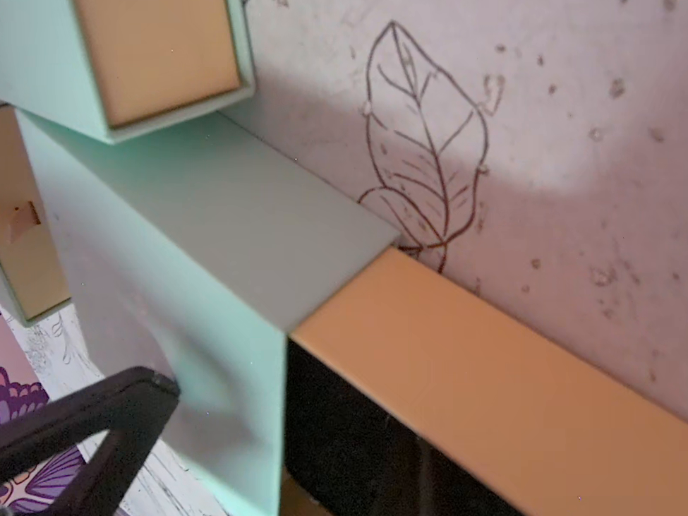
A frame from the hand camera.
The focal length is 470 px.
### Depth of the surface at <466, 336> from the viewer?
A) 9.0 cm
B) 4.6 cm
A) 9.0 cm

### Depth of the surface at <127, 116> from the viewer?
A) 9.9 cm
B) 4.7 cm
A) 9.9 cm

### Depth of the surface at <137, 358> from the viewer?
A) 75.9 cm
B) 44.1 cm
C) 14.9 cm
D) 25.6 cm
C) 14.9 cm

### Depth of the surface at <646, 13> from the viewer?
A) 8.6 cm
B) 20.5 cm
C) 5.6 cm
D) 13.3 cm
C) 5.6 cm

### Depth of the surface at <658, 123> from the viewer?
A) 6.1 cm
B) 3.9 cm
A) 6.1 cm

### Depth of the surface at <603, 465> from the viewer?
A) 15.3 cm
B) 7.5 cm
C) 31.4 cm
B) 7.5 cm

